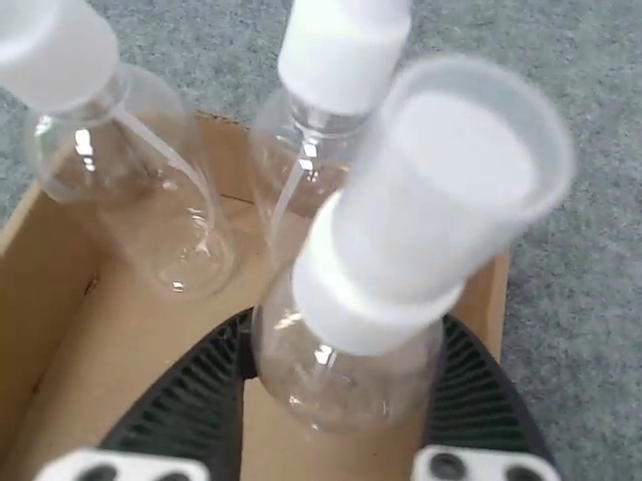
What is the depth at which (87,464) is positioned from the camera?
0.242ft

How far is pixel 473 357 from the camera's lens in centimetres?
10.9

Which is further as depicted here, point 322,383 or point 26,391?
point 26,391

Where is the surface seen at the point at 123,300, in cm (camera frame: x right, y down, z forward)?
(-10.9, 3.1, 24.2)

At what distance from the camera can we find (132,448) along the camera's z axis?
0.08 metres

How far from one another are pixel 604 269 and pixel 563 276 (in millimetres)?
27

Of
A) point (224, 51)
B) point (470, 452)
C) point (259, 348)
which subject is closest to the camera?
point (470, 452)

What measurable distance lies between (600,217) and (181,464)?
299mm

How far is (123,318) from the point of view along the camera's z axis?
0.24m

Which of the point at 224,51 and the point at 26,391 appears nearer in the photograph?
the point at 26,391

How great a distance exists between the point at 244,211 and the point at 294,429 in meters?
0.12

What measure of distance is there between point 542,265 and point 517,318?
1.58 inches

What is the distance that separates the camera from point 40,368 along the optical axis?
21.3cm

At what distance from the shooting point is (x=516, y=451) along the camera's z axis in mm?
81

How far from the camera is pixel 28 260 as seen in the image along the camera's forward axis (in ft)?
0.62

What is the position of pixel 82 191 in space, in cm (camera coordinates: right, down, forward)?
(-7.4, -1.5, 13.6)

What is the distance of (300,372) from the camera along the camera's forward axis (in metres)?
0.10

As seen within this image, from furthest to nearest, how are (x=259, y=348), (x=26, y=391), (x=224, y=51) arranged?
(x=224, y=51) > (x=26, y=391) > (x=259, y=348)

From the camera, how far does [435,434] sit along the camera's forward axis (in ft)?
0.29

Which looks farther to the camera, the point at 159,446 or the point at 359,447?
the point at 359,447

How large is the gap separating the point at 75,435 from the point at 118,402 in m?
0.02

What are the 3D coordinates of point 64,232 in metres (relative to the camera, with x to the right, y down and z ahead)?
(-0.121, -0.004, 0.208)

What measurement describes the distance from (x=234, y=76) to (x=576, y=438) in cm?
31.0
